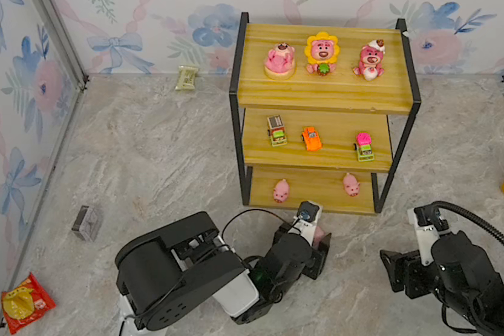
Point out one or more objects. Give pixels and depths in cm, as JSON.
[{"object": "pink bear figure lying", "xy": [370, 60], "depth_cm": 71.6}, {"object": "pink bear on round base", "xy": [281, 63], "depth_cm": 72.8}, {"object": "green truck pink load", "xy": [364, 145], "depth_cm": 83.5}, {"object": "sunflower pink bear toy", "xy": [322, 49], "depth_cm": 72.1}, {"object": "green truck with box", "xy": [275, 125], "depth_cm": 85.5}, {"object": "red snack bag", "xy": [28, 301], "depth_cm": 82.2}]
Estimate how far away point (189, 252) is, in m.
0.569
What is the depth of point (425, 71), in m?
1.259
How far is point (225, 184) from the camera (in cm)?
101.9
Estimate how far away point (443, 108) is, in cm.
116.3
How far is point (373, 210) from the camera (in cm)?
96.6
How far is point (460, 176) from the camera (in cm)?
103.6
